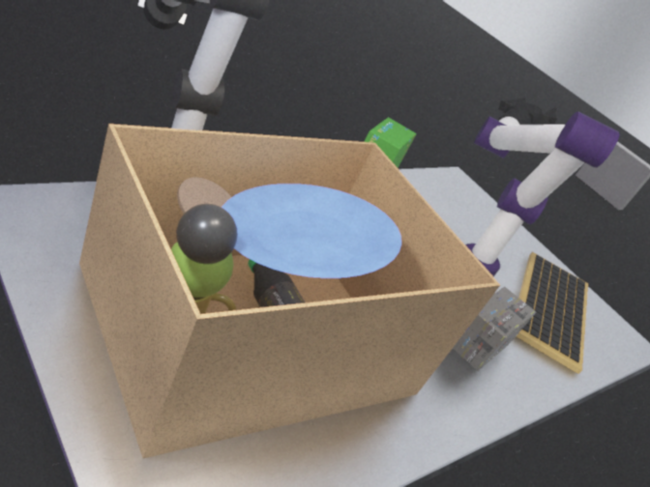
I need the depth offset of the point at (526, 293) relative to the box at (493, 328), please. Reply in plain English. -> Measured from the camera, the point at (526, 293) sits behind the box at (493, 328) by 0.247 m.
how far is it the keyboard at (554, 312) to the box at (493, 328)
Reply in plain English. -> From the keyboard at (554, 312) to the box at (493, 328) it is 0.289 m.
what is distance between the plate at (312, 231) and the ball at (206, 234)
Reply in plain English. -> The distance of the plate at (312, 231) from the ball at (206, 234) is about 0.177 m.
distance from camera to the ball at (206, 234)? Reply in plain English. -> In camera coordinates, the ball at (206, 234) has a depth of 0.651 m.
I want to know how far the plate at (312, 231) is from the camera. Reply in plain English. -> From the viewpoint of this photo, the plate at (312, 231) is 0.791 m away.
Is the point at (316, 409) nearer to the camera than the keyboard at (554, 312), or the other way round? Reply in plain English. -> Between the keyboard at (554, 312) and the point at (316, 409), the one closer to the camera is the point at (316, 409).
